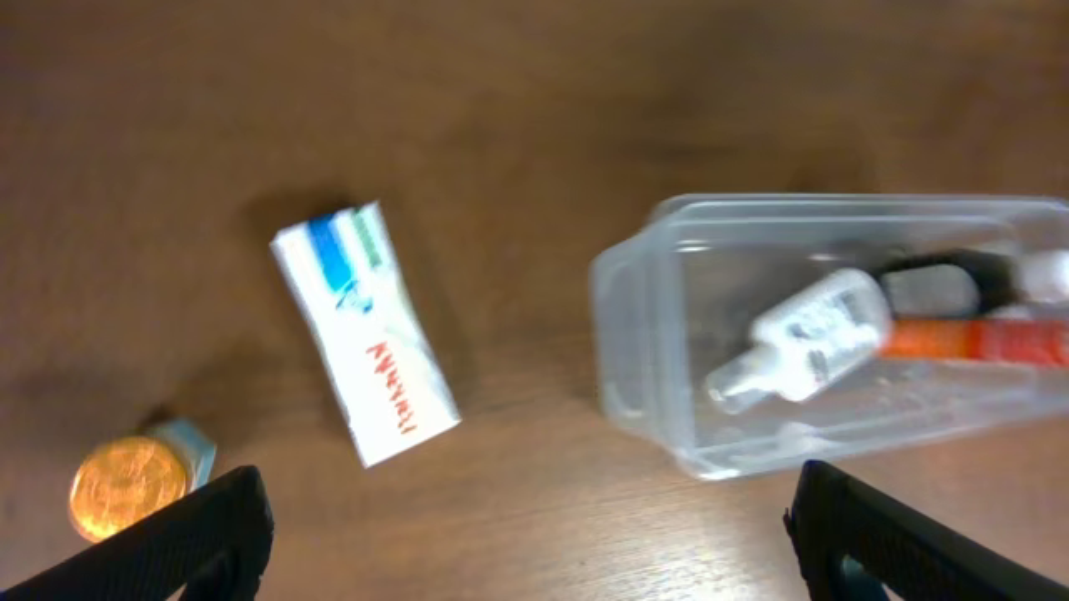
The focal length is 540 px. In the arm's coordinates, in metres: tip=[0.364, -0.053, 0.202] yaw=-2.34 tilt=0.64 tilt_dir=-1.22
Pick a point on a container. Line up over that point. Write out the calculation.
Container: at (725, 252)
Going straight down, the gripper lands at: (415, 406)
Offset right in the image ≈ 0.208 m
Offset up in the image ≈ 0.098 m
Image right, in the arm's axes = (cos(yaw), sin(yaw)) = (cos(-2.34), sin(-2.34)) = (-0.696, -0.718)
Image up, in the arm's axes = (-sin(yaw), cos(yaw)) = (0.718, -0.696)
Move = offset right × image right + offset up × image up = 0.208 × (-0.696, -0.718) + 0.098 × (0.718, -0.696) = (-0.074, -0.218) m
Goal = tip + move = (0.364, -0.053) + (-0.074, -0.218) = (0.290, -0.271) m
Length of the move = √((-0.074)² + (-0.218)²) = 0.230 m
Lined up before the move (within 0.02 m)? 0.230 ≥ 0.02, so no
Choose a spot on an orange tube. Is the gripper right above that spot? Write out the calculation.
Orange tube: at (993, 341)
Going straight down, the gripper lands at: (415, 406)
Offset right in the image ≈ 0.342 m
Offset up in the image ≈ 0.039 m
Image right, in the arm's axes = (cos(yaw), sin(yaw)) = (cos(-2.34), sin(-2.34)) = (-0.696, -0.718)
Image up, in the arm's axes = (-sin(yaw), cos(yaw)) = (0.718, -0.696)
Move = offset right × image right + offset up × image up = 0.342 × (-0.696, -0.718) + 0.039 × (0.718, -0.696) = (-0.210, -0.273) m
Goal = tip + move = (0.364, -0.053) + (-0.210, -0.273) = (0.154, -0.326) m
Length of the move = √((-0.210)² + (-0.273)²) = 0.344 m
Lined up (within 0.02 m)? 0.344 ≥ 0.02, so no
